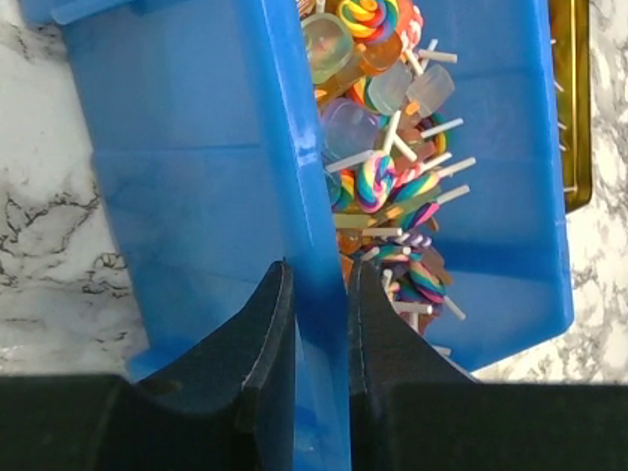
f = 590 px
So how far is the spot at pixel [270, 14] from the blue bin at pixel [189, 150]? 55 mm.
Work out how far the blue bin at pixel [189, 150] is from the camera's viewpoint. 162 mm.
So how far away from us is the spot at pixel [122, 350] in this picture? 227 mm.
